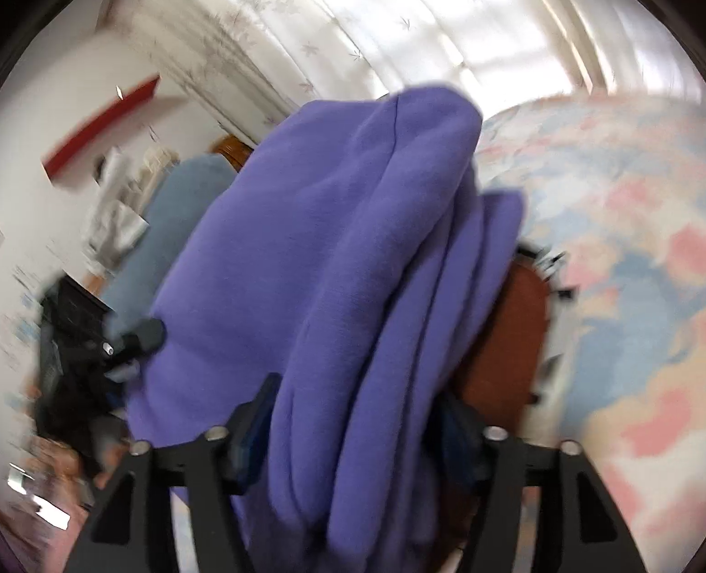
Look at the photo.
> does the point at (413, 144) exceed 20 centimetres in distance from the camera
no
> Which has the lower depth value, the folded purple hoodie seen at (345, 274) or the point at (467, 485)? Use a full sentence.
Comparing the folded purple hoodie seen at (345, 274) with the point at (467, 485), the nearer to the camera is the point at (467, 485).
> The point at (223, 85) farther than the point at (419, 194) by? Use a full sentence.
Along the optical axis, the point at (223, 85) is offset behind the point at (419, 194) by 83.5 centimetres.
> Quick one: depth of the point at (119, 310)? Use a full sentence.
The point at (119, 310) appears at a camera distance of 42.6 centimetres.
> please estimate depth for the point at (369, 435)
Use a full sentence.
From the viewpoint of this photo, the point at (369, 435) is 7.4 centimetres away.
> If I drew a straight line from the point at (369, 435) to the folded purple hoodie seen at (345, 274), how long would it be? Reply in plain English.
Straight-line distance, the point at (369, 435) to the folded purple hoodie seen at (345, 274): 5.0 centimetres.
